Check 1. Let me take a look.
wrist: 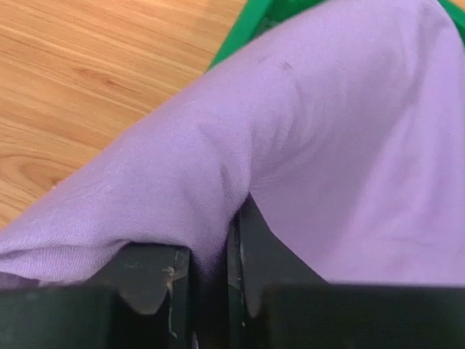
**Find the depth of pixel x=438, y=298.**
1.4 in

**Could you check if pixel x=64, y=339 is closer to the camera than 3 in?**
yes

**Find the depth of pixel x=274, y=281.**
3.3 in

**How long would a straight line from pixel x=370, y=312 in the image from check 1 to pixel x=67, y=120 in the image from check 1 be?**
11.3 in

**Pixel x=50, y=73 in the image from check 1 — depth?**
11.7 in

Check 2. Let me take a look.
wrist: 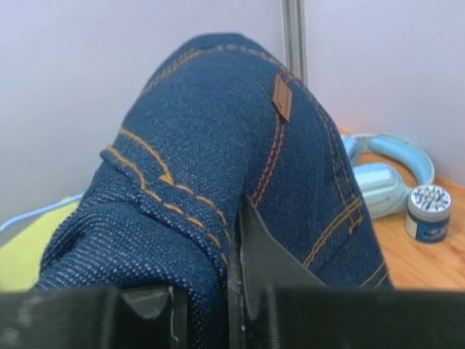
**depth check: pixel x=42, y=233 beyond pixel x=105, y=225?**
yes

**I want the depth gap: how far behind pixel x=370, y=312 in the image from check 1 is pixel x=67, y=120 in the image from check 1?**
10.4 in

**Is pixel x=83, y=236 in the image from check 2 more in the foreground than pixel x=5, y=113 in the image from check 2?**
yes

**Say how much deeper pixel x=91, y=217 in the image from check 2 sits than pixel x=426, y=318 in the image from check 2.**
2.4 in

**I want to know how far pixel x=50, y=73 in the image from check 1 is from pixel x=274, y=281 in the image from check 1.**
10.1 in

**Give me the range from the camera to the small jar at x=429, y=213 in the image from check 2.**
31.1 in

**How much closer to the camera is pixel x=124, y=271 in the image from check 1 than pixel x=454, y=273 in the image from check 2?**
27.4 in

